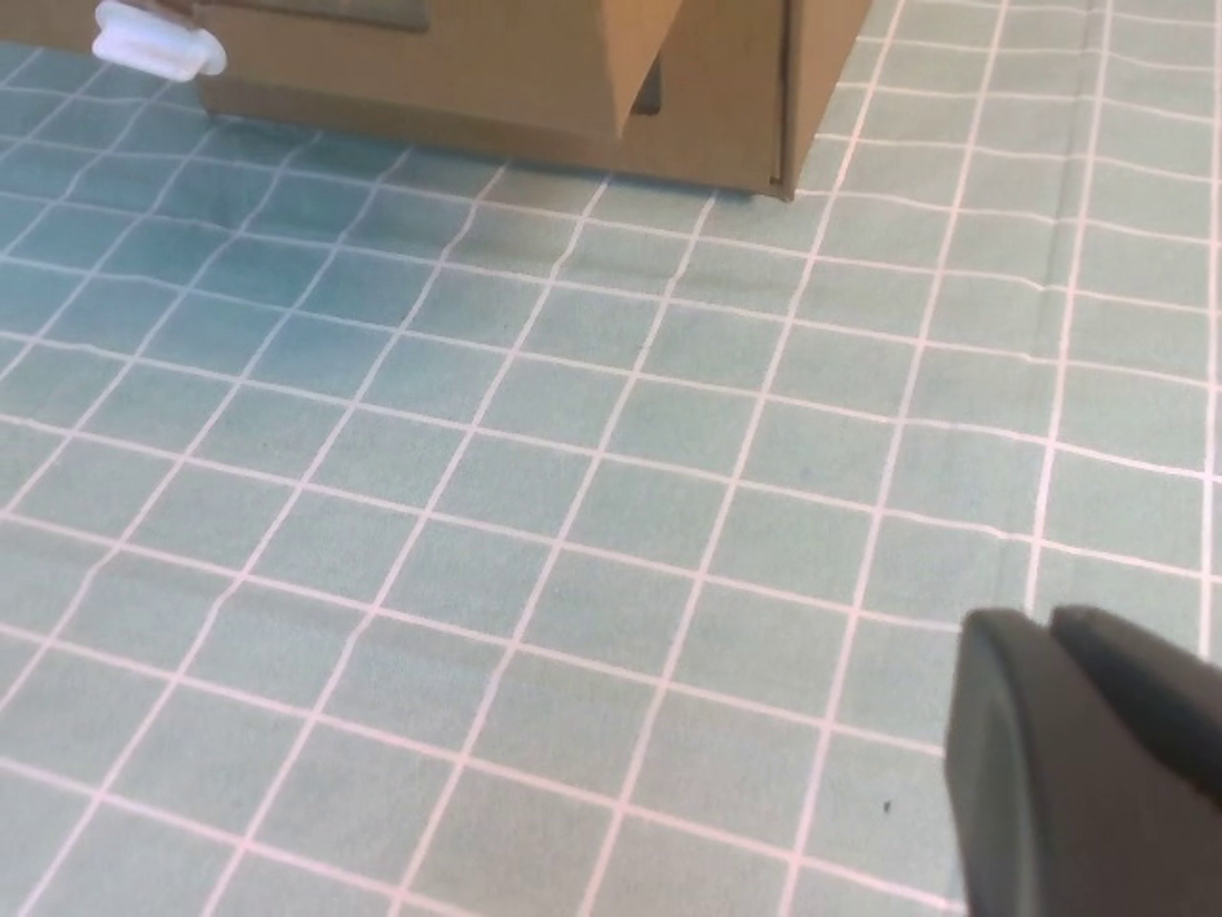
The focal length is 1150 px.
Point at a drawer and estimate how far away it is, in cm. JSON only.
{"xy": [562, 65], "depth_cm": 27.6}
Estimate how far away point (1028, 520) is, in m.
0.359
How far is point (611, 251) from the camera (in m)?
0.463
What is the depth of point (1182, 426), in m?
0.377
